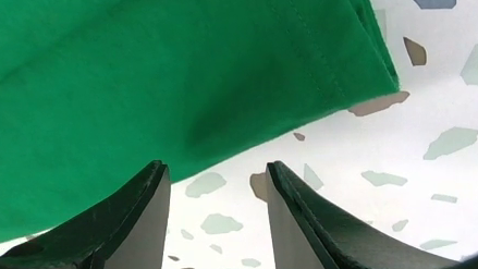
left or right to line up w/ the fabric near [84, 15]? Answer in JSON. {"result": "left"}
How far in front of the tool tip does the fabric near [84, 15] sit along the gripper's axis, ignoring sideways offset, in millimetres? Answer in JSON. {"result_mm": 34}
